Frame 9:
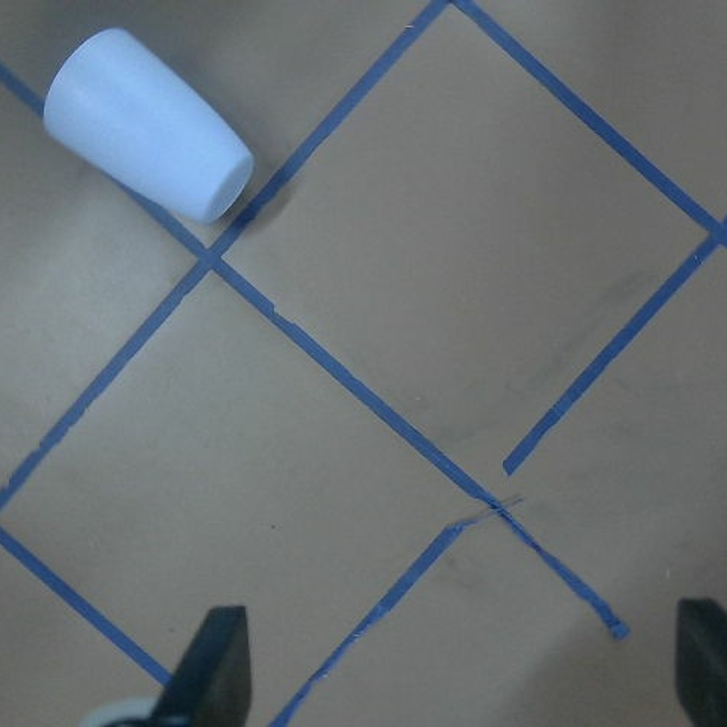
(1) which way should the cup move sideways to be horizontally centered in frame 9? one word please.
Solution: Right.
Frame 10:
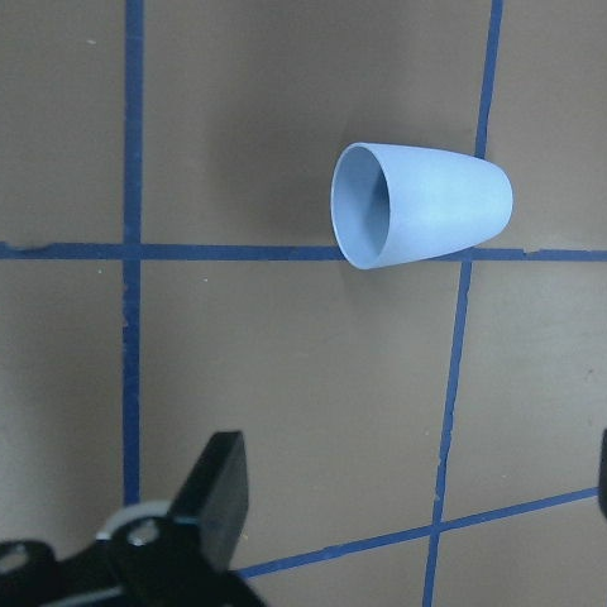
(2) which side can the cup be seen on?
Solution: Right.
